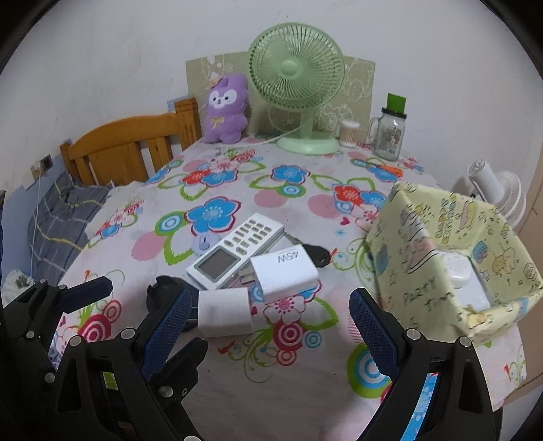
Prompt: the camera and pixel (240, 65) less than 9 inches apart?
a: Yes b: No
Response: b

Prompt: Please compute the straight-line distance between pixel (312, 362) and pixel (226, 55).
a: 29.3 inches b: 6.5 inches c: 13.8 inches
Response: a

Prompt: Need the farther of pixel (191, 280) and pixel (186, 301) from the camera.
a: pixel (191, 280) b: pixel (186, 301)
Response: a

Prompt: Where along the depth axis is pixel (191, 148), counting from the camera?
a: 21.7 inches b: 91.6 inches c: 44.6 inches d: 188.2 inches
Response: a

